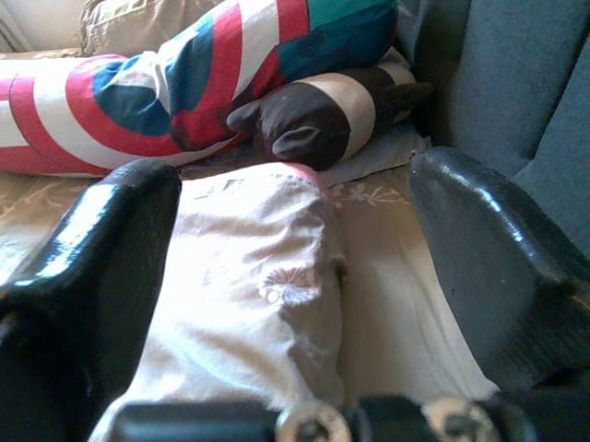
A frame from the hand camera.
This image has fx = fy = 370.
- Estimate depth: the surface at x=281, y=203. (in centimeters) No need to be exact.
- 43 centimeters.
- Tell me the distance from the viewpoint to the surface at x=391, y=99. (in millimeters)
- Maybe 577 millimeters.
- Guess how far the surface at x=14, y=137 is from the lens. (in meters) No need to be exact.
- The surface at x=14, y=137 sits about 0.62 meters away.
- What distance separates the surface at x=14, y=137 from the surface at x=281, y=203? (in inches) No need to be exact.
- They're about 20 inches apart.
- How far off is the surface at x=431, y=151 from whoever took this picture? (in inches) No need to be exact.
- Looks like 4 inches.
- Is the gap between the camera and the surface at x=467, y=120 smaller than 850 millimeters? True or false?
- true
